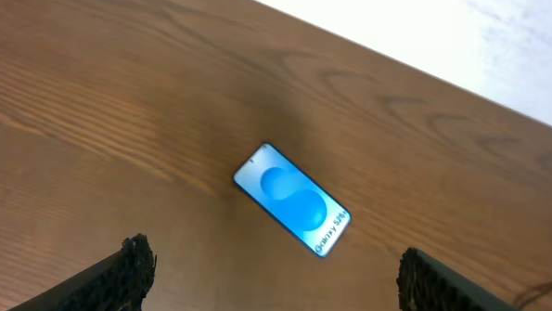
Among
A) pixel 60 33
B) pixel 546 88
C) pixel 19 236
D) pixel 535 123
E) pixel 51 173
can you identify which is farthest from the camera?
pixel 535 123

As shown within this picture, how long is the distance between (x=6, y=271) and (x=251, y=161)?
286mm

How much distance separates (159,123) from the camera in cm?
40.2

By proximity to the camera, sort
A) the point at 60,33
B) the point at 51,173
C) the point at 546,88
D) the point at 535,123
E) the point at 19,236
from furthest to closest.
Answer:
the point at 535,123
the point at 546,88
the point at 60,33
the point at 51,173
the point at 19,236

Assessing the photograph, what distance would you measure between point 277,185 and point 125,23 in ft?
1.08

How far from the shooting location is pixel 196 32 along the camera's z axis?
1.545 feet

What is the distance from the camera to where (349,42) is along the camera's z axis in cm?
54.4

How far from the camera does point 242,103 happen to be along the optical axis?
444 millimetres

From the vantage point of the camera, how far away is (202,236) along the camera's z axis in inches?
14.27

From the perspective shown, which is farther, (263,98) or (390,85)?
(390,85)

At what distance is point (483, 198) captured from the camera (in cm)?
48.7

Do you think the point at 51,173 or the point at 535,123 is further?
the point at 535,123

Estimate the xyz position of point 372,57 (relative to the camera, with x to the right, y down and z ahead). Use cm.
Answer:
(17.4, -17.8, 54.4)

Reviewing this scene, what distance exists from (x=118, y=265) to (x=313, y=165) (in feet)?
1.20

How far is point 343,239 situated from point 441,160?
8.99 inches

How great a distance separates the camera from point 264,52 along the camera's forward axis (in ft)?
1.60

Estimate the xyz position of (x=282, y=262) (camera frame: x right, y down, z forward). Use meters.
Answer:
(0.008, 0.133, 0.374)

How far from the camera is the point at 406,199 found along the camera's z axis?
452mm

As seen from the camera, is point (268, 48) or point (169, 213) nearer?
point (169, 213)

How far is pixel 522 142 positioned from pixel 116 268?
69.7cm

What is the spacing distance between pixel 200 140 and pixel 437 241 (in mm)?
368

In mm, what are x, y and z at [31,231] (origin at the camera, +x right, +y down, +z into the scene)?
(-265, 82, 322)

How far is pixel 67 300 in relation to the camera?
0.06 meters
